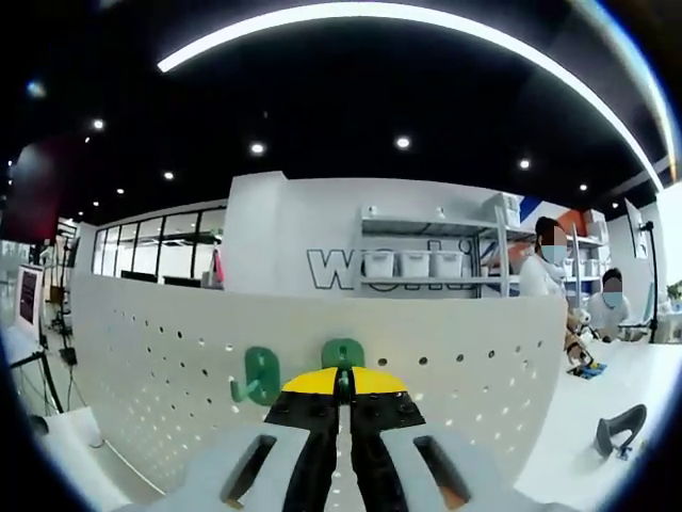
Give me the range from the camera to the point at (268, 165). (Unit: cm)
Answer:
About 267.3 cm from the camera.
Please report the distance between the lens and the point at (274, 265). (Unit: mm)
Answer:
Looks like 2491 mm.
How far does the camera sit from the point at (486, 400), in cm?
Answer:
Its depth is about 11.7 cm.
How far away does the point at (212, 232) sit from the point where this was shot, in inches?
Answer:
The point at (212, 232) sits about 129.1 in away.
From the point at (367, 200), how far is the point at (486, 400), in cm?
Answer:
Approximately 269.9 cm.
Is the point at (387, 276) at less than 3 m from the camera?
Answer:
yes
